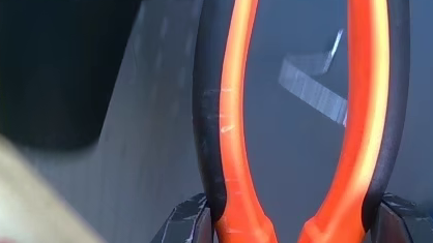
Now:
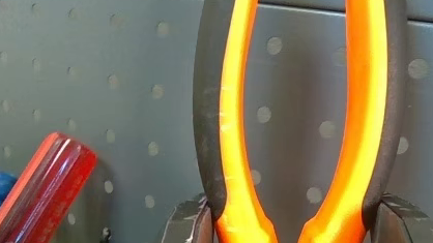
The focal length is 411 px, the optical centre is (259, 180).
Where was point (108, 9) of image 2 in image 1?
out of view
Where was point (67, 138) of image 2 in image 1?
out of view
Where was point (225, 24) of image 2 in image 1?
moved
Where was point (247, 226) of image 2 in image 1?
moved
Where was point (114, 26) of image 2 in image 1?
out of view
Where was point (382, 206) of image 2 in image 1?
on the gripper
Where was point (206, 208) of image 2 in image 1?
on the gripper
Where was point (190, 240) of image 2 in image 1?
on the gripper
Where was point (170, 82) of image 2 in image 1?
out of view
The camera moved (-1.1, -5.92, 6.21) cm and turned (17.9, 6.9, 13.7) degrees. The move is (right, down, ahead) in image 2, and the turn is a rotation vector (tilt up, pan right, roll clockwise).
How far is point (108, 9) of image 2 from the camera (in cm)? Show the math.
In image 1: out of view, so can't triangulate
Depth by eye ~ 17.7 cm
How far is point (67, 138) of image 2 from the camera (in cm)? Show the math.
In image 1: out of view, so can't triangulate
Depth by eye ~ 17.8 cm
